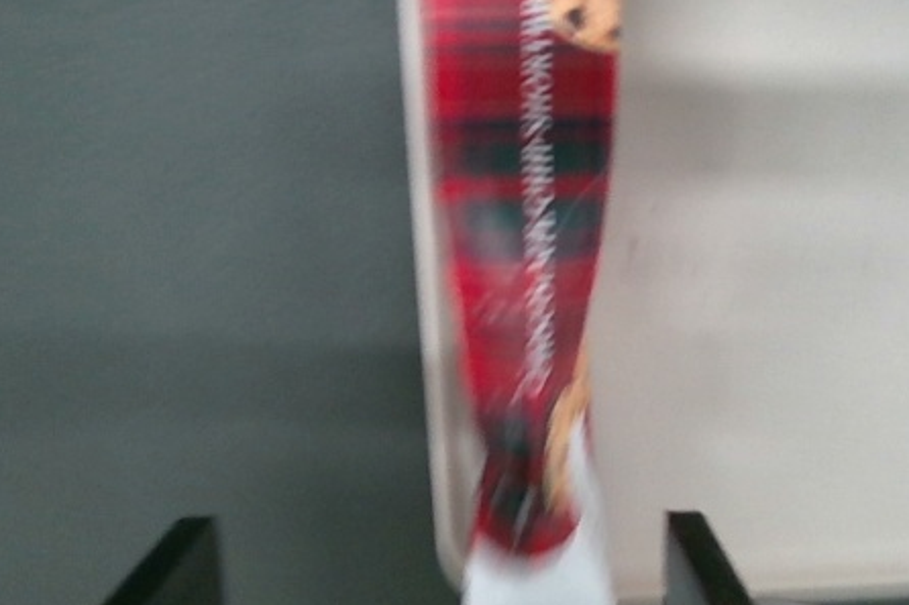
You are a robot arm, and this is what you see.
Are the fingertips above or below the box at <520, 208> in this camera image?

below

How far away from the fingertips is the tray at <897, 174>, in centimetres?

approximately 18.7 cm

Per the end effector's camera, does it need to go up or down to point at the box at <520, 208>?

up

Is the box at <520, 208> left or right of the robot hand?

right

